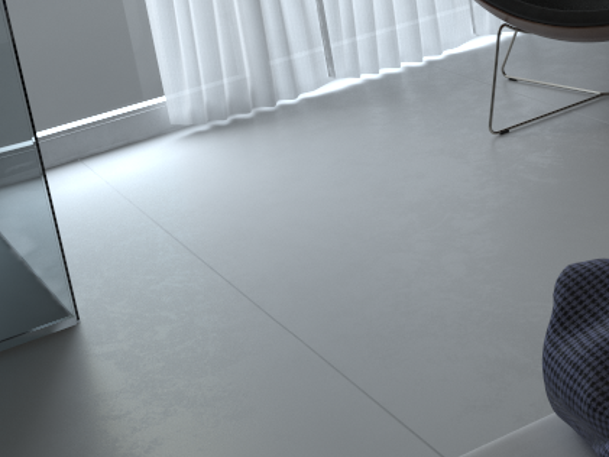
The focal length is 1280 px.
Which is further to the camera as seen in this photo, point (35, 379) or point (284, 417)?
point (35, 379)

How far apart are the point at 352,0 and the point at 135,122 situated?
87 centimetres

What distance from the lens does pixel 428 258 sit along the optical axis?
10.1 feet

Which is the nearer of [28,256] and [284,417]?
[284,417]

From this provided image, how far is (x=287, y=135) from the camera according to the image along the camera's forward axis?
4.12 metres

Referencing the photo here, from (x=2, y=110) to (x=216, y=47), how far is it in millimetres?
1468

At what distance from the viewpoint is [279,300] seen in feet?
9.89

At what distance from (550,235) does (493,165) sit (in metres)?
0.52

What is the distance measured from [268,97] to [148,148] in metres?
0.46

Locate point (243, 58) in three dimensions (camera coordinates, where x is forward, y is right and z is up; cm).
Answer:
(432, -21, 58)

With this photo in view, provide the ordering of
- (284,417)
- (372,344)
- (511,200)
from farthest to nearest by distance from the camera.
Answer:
(511,200) → (372,344) → (284,417)

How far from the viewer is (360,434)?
2433 mm

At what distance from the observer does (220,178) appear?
384cm

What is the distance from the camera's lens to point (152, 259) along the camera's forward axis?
3361mm

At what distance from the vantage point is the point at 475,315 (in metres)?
2.78

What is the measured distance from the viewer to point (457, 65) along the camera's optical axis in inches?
178

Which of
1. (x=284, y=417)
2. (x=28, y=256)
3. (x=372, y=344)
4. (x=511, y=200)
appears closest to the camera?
(x=284, y=417)

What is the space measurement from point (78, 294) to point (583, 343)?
1.98 meters

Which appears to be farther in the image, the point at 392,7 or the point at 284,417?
the point at 392,7

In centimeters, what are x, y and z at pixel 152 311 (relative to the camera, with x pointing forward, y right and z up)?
(307, -36, -19)

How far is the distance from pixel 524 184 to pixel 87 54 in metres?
1.59

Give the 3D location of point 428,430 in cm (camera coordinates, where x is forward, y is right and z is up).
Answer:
(241, 23, -37)

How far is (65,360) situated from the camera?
2915mm
